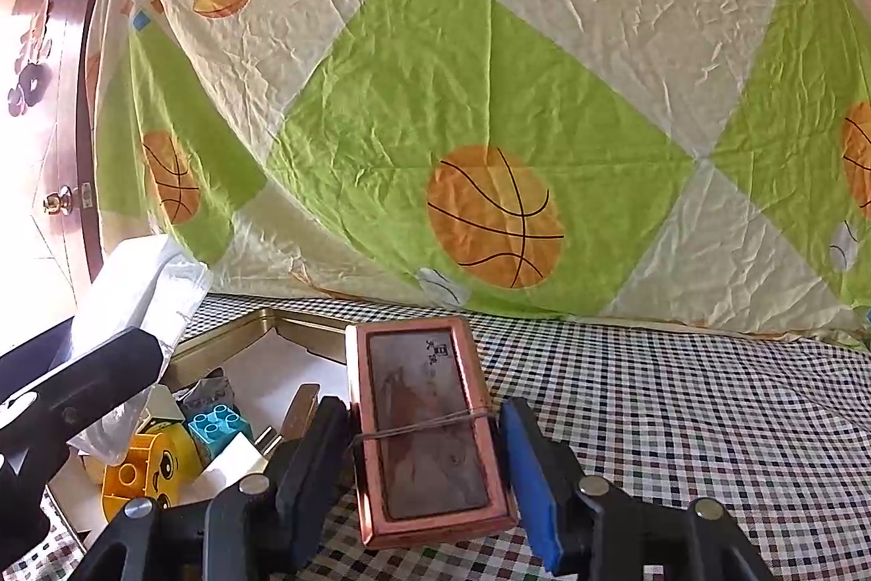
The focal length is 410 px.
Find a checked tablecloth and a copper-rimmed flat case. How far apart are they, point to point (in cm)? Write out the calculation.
Checked tablecloth: at (711, 442), depth ≈ 23.7 cm
Copper-rimmed flat case: at (431, 432), depth ≈ 11.0 cm
Difference across the image ≈ 23.0 cm
Depth difference = 23.7 - 11.0 = 12.7 cm
Distance = √(difference across the image² + depth difference²) = √(23.0² + 12.7²) = 26.3 cm
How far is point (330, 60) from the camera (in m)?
0.425
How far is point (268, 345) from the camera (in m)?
0.395
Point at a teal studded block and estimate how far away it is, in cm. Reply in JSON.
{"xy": [218, 422], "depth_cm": 22.2}
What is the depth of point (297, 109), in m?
0.457
